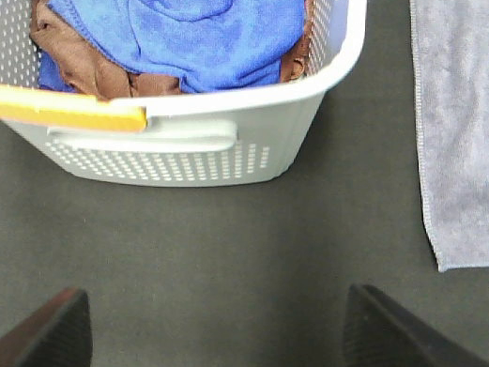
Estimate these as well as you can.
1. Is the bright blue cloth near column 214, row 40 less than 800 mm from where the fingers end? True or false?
true
